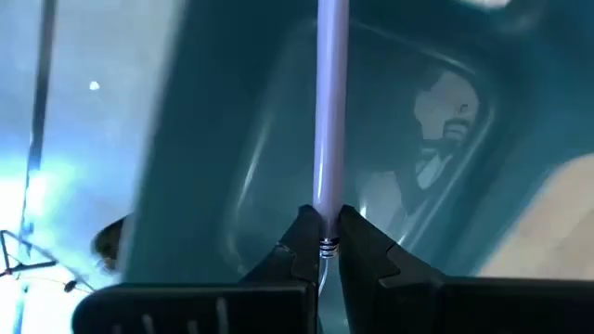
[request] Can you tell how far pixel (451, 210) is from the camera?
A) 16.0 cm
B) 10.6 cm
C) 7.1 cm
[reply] A
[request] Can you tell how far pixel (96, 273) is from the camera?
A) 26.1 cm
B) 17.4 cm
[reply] A
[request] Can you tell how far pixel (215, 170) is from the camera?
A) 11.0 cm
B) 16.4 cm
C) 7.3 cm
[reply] B
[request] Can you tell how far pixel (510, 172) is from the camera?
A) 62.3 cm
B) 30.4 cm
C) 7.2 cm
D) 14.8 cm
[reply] D
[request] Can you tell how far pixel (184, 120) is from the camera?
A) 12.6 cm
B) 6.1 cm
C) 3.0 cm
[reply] A
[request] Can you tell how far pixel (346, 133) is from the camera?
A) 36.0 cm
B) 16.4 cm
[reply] B
